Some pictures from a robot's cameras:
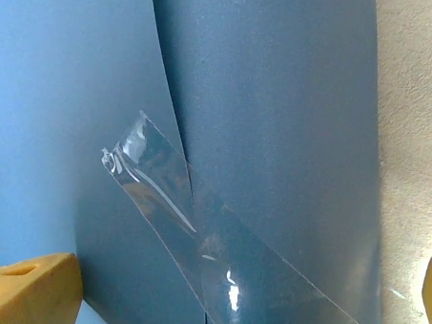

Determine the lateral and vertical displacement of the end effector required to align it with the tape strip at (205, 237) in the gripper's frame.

0.010 m to the left, then 0.019 m up

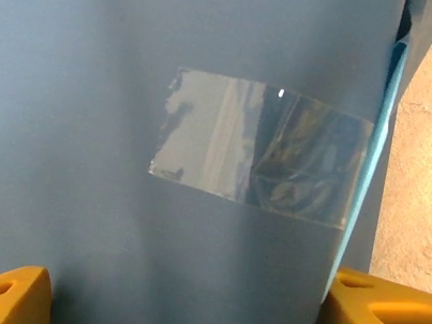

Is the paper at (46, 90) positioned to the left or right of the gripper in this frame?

Left

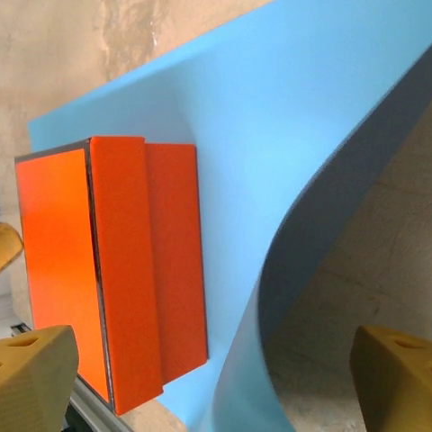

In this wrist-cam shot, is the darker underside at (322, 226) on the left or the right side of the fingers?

Right

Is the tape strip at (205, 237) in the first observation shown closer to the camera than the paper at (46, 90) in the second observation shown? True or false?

True

